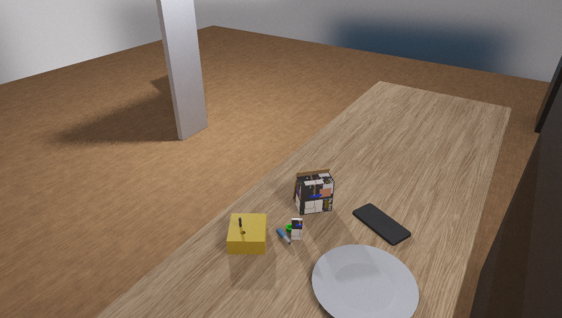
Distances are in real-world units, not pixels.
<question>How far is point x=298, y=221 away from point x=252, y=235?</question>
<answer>10.7 cm</answer>
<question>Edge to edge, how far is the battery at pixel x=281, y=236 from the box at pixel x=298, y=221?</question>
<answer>0.6 cm</answer>
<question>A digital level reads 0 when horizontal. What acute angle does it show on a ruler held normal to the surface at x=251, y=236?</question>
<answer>90 deg</answer>
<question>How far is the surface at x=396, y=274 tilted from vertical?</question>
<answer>75 deg</answer>
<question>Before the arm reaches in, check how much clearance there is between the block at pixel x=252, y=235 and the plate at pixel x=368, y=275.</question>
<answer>11.6 cm</answer>
